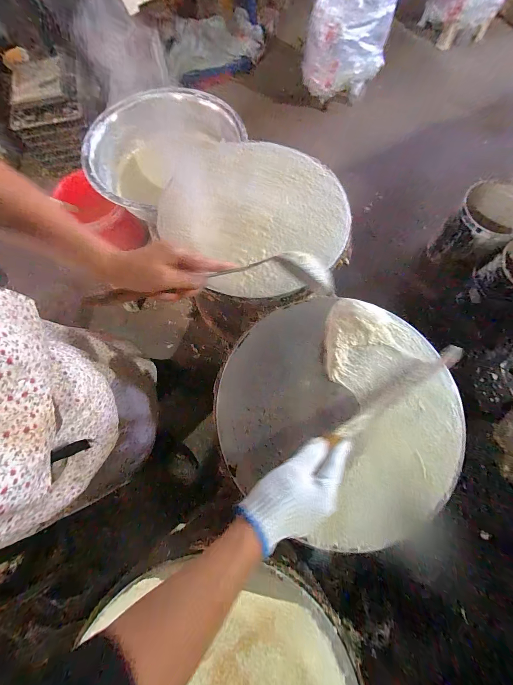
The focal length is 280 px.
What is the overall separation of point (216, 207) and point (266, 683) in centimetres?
75.0

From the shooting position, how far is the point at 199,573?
0.335m

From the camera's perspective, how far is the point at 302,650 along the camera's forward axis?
14.15 inches

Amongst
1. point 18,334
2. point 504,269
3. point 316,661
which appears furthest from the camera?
point 504,269

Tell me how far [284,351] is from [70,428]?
35.6 cm

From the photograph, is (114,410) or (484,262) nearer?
(114,410)

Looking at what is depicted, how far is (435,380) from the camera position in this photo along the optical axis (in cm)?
46.3

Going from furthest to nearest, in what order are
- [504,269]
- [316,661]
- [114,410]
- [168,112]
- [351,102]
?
[351,102] > [504,269] > [168,112] > [114,410] > [316,661]

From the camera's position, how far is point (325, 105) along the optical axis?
2061 millimetres

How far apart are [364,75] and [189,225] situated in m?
2.022

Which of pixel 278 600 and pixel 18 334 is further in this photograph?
pixel 278 600

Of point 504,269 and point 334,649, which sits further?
point 504,269

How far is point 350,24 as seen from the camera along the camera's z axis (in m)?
1.583

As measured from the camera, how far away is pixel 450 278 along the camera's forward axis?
1455 millimetres

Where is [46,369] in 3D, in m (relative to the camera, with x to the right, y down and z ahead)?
(-0.216, 0.027, 0.287)

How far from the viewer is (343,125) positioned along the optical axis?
6.770ft

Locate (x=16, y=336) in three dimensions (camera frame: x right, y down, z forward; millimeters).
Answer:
(-220, -6, 256)

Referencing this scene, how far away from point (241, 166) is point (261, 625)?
79.5cm

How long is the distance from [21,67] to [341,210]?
2.098 m

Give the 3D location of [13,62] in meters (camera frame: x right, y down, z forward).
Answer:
(-1.334, -1.536, 1.536)

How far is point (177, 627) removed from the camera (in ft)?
0.880

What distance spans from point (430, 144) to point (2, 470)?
2349 mm

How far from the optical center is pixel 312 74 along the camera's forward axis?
1815 mm
